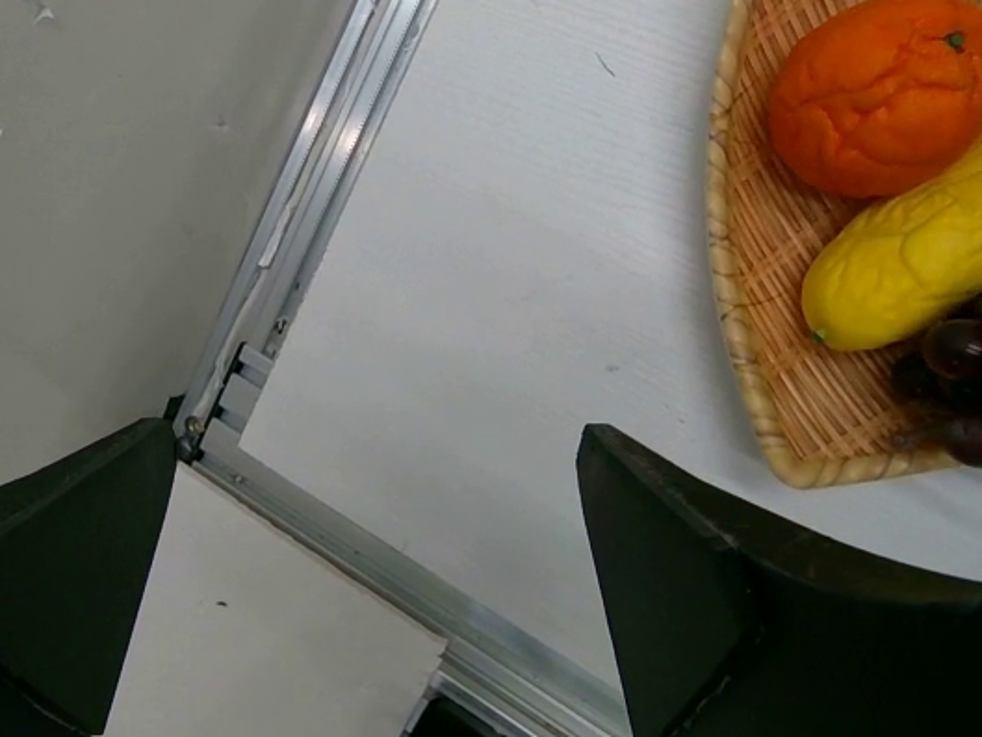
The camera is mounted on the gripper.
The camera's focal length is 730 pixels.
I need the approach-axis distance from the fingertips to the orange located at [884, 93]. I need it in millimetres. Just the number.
131
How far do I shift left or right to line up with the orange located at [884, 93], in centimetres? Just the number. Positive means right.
16.0
